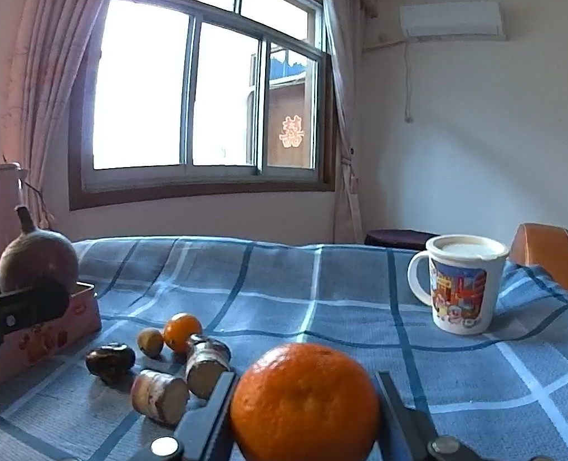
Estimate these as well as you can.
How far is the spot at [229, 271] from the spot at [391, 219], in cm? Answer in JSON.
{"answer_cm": 235.5}

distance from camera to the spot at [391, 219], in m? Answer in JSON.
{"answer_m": 2.638}

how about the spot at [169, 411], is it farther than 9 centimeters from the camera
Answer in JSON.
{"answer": true}

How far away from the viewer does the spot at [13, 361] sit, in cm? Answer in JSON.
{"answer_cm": 22.7}

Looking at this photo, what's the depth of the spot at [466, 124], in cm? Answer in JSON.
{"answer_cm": 216.3}

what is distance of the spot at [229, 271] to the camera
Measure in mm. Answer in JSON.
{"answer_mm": 483}

